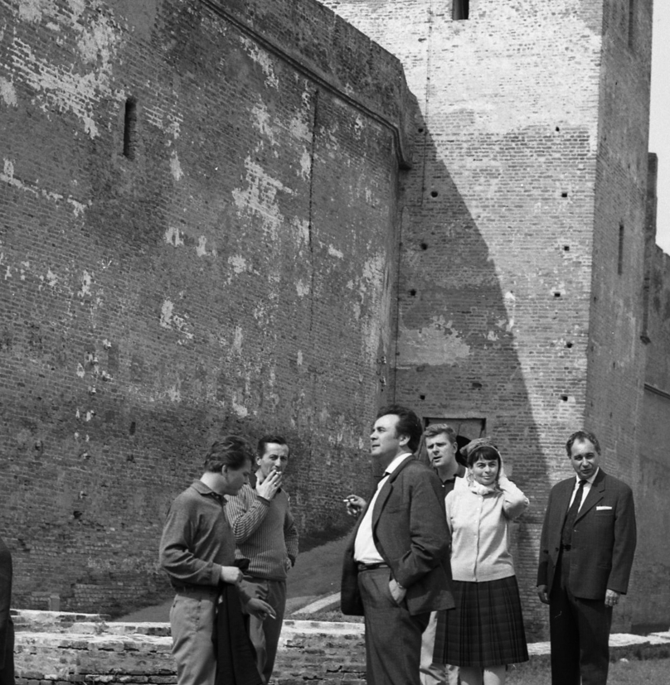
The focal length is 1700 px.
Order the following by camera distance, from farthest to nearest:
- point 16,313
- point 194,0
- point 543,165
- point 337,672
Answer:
1. point 543,165
2. point 194,0
3. point 16,313
4. point 337,672

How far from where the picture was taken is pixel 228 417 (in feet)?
67.4

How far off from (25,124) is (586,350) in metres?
11.0

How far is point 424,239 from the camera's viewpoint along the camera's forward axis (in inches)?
1023

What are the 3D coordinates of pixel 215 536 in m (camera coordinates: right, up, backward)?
(-0.55, -0.89, -7.82)

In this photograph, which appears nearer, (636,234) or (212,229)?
(212,229)

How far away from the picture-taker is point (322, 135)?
23.3 metres

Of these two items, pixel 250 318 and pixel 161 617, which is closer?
pixel 161 617

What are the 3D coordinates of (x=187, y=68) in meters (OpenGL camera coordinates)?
(-1.72, 3.21, -19.93)

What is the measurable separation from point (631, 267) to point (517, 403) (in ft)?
12.4

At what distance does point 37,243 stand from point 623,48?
12766mm

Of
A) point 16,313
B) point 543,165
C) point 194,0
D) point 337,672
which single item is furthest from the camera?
point 543,165

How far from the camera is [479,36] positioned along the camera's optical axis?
2589 cm

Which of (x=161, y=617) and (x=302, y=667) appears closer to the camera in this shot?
(x=302, y=667)

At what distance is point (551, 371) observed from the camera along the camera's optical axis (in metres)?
25.2

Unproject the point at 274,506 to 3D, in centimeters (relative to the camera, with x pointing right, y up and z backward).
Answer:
(-35, -95, -982)

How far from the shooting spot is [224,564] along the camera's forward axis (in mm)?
7926

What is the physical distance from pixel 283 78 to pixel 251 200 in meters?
1.97

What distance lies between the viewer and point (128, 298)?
60.9 feet

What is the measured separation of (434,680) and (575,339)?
16.1 meters

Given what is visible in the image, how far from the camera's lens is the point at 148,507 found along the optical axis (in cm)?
1867

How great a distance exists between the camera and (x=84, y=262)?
17773 mm

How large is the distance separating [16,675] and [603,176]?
577 inches
